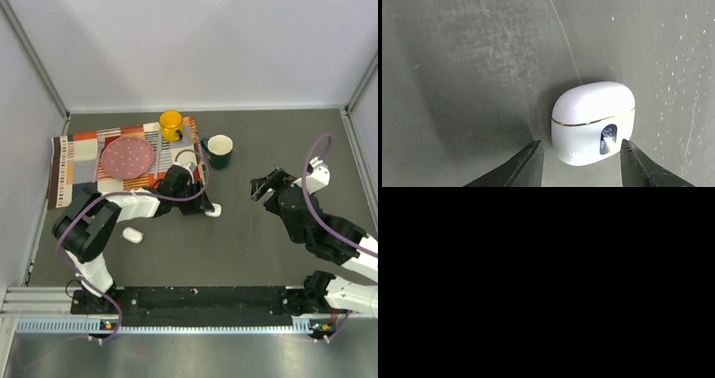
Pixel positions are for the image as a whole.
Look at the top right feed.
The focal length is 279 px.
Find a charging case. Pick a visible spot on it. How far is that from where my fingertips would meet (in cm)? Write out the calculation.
Where the fingertips would meet: pixel (580, 148), depth ≈ 14.9 cm
Charging case: pixel (593, 122), depth ≈ 14.3 cm
Ahead = object depth - fingertip depth = 14.3 - 14.9 = -0.6 cm
Right of the fingertips ≈ 0.6 cm
Down from the fingertips ≈ -1.4 cm
Total distance = √(ahead² + right² + down²) = √((-0.6)² + 0.6² + (-1.4)²) = 1.6 cm
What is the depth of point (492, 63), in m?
0.124
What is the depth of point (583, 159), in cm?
15.2
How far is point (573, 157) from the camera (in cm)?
15.1
